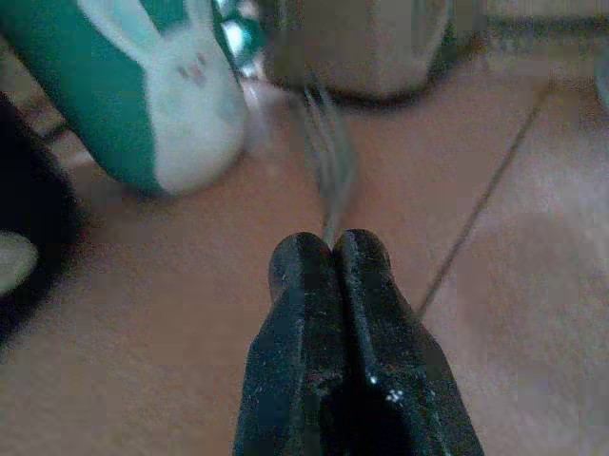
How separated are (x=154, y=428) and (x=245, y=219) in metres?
0.085

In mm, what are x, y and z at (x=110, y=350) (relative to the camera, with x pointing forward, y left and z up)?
(137, 70, -42)

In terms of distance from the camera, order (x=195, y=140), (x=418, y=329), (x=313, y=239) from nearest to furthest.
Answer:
(x=418, y=329) → (x=313, y=239) → (x=195, y=140)

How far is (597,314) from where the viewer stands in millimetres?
108

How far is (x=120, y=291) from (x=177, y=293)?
26 millimetres

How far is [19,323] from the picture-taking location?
0.150 meters

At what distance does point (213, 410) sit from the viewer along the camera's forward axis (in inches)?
4.51

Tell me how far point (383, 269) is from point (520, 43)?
0.174 m

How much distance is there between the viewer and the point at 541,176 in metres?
0.146

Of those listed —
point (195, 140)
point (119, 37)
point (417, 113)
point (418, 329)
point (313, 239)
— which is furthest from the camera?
point (417, 113)

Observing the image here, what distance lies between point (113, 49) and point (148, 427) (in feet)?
0.401

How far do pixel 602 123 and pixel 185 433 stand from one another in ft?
0.647

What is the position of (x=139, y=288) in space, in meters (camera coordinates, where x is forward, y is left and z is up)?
(0.153, 0.067, -0.022)

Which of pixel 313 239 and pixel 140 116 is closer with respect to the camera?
pixel 313 239

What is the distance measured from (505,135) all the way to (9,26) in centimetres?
19.1

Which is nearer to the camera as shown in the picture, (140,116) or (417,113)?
(140,116)

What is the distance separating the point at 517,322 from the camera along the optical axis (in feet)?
0.365

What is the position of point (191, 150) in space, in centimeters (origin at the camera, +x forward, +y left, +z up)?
(16.1, 4.8, 3.5)

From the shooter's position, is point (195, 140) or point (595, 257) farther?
point (195, 140)

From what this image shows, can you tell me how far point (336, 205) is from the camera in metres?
0.157

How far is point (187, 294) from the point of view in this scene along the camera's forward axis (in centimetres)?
14.6

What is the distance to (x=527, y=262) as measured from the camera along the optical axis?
4.86 inches

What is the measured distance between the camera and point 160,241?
16.9 centimetres
